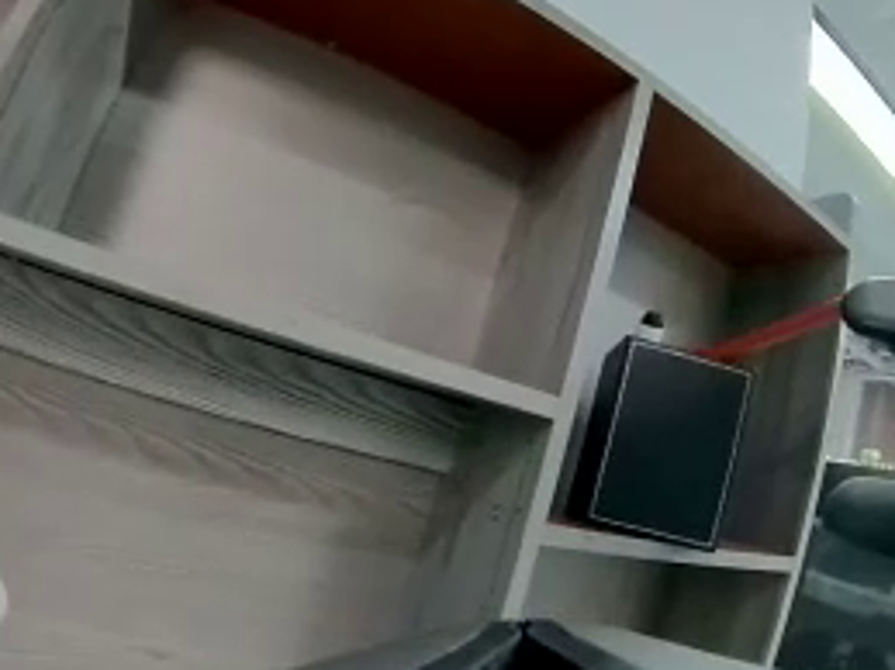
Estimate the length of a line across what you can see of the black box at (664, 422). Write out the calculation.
Actual size: about 11.4 cm
Edge pixels: (638, 535), (681, 354)
Apparent size = sqrt((681 - 638)^2 + (535 - 354)^2) = 186 px
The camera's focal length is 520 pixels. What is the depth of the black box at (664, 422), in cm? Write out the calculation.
Depth = focal length * actual size / apparent size = 520 * 11.4 / 186 = 31.9 cm
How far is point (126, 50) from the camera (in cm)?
25.2
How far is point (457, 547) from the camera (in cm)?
32.0
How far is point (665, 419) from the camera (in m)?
0.309
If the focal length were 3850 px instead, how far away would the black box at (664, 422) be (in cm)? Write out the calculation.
Depth = focal length * actual size / apparent size = 3850 * 11.4 / 186 = 236.0 cm
